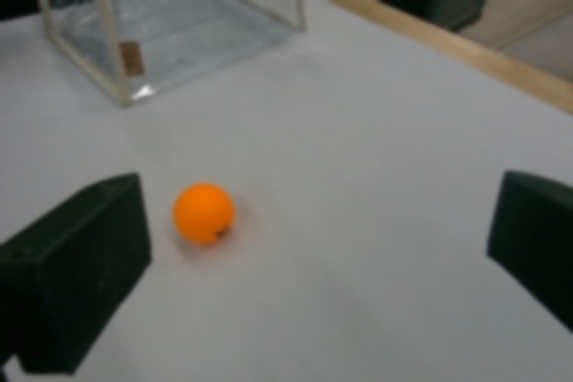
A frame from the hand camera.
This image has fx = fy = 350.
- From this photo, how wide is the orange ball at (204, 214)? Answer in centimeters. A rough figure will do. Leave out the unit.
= 4
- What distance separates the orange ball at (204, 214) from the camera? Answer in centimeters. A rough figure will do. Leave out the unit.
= 22
